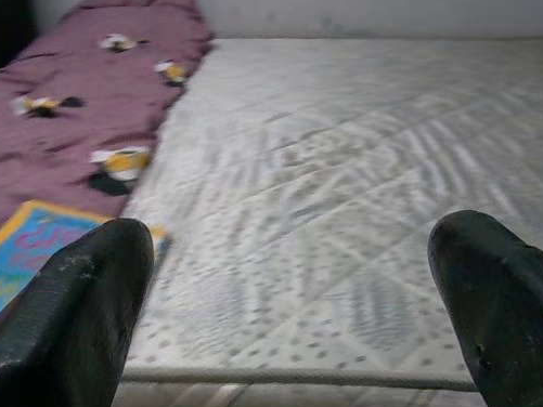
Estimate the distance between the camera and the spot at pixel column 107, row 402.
7.7 centimeters.

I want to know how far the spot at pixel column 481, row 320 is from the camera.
7.8 centimeters.

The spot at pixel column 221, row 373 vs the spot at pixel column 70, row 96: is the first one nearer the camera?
Yep.

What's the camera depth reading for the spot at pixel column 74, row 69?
100.5 centimeters.

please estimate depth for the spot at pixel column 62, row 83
92.8 centimeters.

